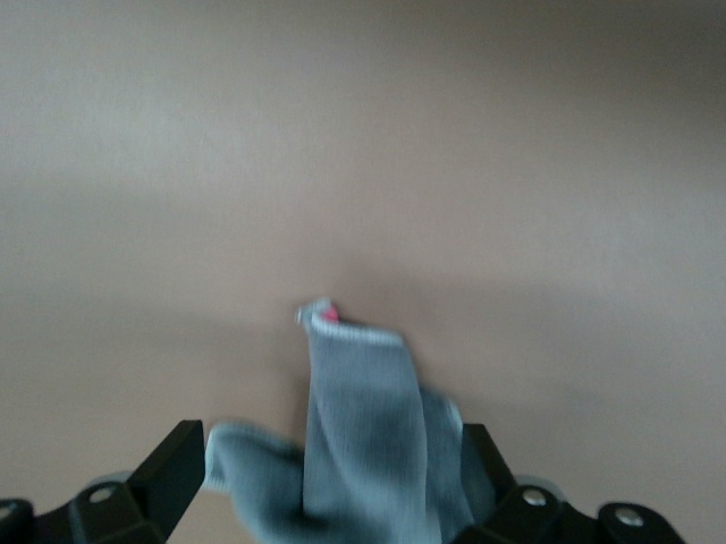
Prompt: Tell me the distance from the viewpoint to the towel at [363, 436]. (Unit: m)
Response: ~0.253 meters

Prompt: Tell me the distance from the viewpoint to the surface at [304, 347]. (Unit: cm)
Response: ~28.3 centimeters

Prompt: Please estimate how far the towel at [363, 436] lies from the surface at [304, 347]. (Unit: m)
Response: ~0.067 meters

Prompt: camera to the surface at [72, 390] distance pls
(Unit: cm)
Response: ~28.6 centimeters

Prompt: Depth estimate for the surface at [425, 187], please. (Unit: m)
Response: ~0.270 meters

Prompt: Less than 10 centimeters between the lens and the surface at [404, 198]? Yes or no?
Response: no

